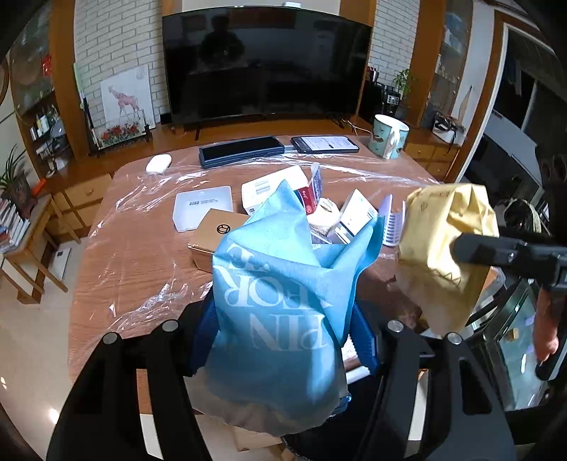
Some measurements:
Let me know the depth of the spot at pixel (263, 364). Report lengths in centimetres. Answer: The camera is 7.7 cm from the spot at pixel (263, 364).
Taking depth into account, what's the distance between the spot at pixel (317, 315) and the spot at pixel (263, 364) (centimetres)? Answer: I'd say 3.1 cm.
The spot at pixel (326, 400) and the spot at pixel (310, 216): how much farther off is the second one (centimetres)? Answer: The spot at pixel (310, 216) is farther by 18.7 cm.
